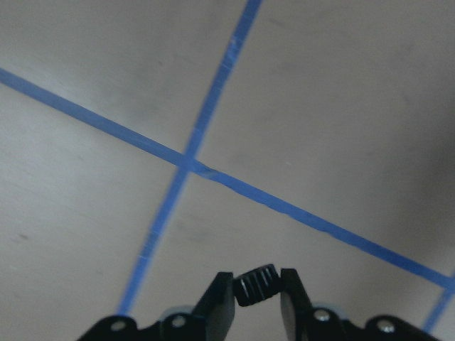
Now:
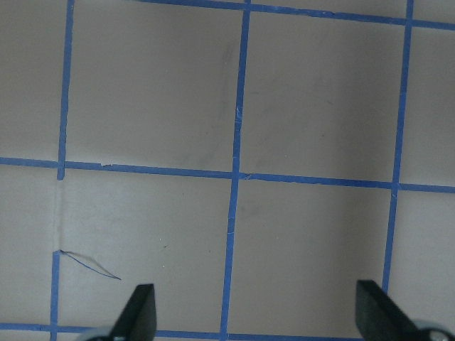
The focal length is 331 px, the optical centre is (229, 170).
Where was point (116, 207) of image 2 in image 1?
[38, 177]
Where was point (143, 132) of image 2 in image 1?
[116, 56]
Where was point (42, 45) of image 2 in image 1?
out of view
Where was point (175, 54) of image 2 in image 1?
out of view
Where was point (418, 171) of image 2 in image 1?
out of view
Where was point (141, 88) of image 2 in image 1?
out of view
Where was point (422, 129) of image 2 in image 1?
out of view
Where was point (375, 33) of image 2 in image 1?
out of view
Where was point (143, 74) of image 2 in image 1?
out of view
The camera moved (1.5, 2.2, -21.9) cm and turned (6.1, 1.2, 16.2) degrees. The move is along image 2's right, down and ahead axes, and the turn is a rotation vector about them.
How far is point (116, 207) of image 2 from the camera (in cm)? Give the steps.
Match in image 1: (38, 177)
Lens distortion: small
Without the rotation = (38, 177) rotated by (-6.1, -1.2, -16.2) degrees = (40, 268)
Parallax in x = 40 − 116 = -76 px
Pixels from centre = 40 − 229 = -189 px
Depth = (focal length × move right − pixels from centre × move ahead) ÷ parallax = (331 × 1.5 − (-189) × (-21.9)) ÷ (-76) = (496.5 − 4139.1) ÷ (-76) = -3642.6 ÷ (-76) = 47.9 cm
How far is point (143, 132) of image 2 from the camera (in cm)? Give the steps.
Match in image 1: (116, 56)
Lens distortion: small
Without the rotation = (116, 56) rotated by (-6.1, -1.2, -16.2) degrees = (89, 129)
Parallax in x = 89 − 143 = -54 px
Pixels from centre = 89 − 229 = -140 px
Depth = (focal length × move right − pixels from centre × move ahead) ÷ parallax = (331 × 1.5 − (-140) × (-21.9)) ÷ (-54) = (496.5 − 3066) ÷ (-54) = -2569.5 ÷ (-54) = 47.6 cm
